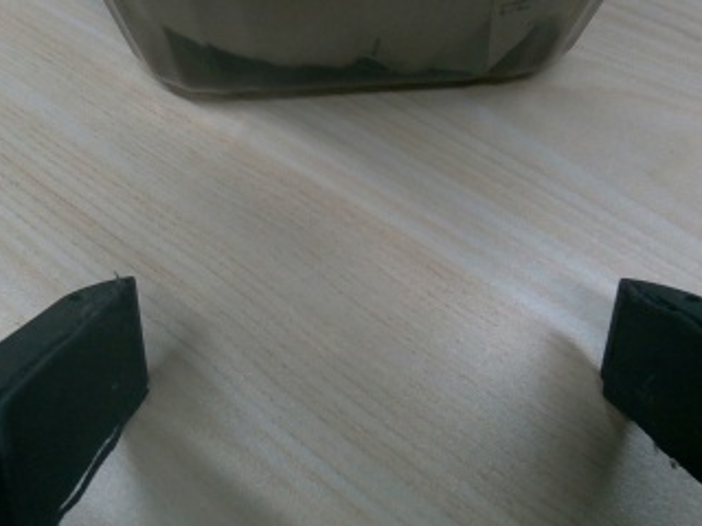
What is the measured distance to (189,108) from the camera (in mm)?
127

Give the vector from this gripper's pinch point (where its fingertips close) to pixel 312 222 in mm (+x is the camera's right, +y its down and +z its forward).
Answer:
(-13, -16, 0)

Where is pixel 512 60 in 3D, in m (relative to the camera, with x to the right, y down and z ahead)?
(0.042, -0.053, 0.126)

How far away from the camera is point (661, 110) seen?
133 millimetres

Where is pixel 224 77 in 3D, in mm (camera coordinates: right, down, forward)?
(-32, -47, 119)

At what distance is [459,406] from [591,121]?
8.7 centimetres

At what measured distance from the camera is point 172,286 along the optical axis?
4.09 inches

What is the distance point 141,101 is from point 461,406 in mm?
112

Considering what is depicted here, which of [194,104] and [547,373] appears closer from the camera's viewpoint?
[547,373]

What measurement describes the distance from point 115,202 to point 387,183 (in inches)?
2.62

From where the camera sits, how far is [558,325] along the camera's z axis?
4.09 inches

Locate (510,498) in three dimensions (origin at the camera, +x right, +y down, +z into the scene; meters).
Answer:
(0.029, 0.043, 0.088)

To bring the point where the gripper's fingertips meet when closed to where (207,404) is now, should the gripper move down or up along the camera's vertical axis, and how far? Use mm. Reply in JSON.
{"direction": "down", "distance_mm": 22}

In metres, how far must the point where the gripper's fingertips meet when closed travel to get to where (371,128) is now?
0.045

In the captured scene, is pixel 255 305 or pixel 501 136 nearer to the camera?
pixel 255 305

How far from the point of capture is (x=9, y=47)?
0.136 metres

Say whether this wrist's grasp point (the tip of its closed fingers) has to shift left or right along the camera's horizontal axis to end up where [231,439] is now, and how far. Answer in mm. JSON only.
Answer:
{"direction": "left", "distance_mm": 27}

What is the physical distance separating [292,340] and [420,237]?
38 millimetres

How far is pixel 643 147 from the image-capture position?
12.7 centimetres

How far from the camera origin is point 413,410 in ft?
0.309

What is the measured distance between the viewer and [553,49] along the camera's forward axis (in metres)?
0.126

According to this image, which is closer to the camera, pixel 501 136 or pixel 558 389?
pixel 558 389

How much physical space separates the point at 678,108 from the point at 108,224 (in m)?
0.153

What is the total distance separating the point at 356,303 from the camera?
10.4 centimetres

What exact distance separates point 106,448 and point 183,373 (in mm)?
19
